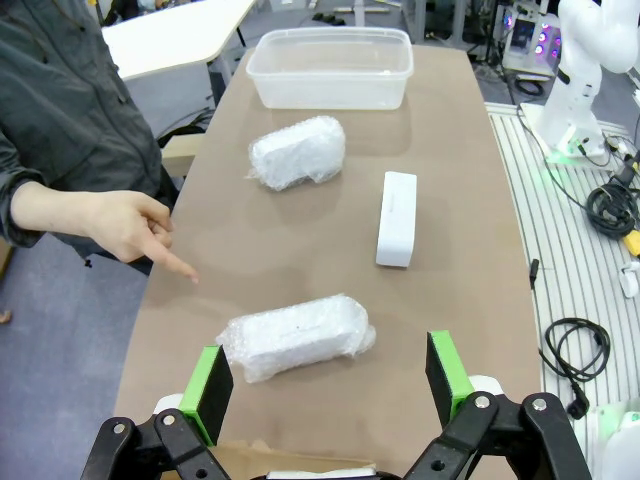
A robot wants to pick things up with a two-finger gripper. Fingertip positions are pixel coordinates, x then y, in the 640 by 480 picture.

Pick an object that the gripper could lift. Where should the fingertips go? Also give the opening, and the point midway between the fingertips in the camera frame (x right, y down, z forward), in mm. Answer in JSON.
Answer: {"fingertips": [[374, 215], [419, 220]], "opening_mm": 66, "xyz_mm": [107, -39, 517]}

